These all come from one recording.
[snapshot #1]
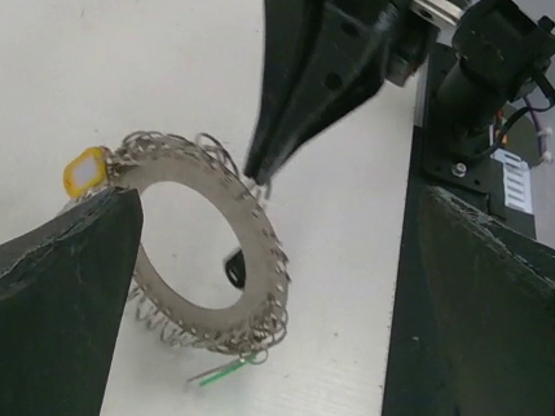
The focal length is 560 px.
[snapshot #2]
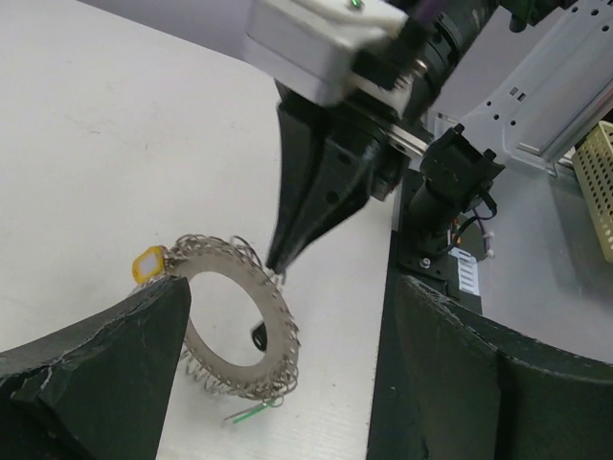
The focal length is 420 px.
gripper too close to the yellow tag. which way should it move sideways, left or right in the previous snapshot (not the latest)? Right
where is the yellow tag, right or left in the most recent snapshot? Left
